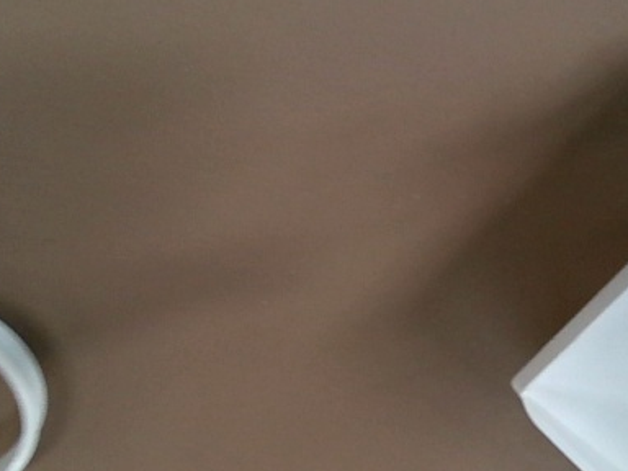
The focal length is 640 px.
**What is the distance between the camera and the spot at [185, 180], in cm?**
37.4 cm

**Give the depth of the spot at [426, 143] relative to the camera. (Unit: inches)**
15.2 in

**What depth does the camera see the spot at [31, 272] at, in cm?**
38.1 cm

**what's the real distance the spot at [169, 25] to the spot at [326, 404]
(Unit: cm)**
26.8 cm

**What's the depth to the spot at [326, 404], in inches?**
17.8 in

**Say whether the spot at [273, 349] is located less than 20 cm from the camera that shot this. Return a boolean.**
False

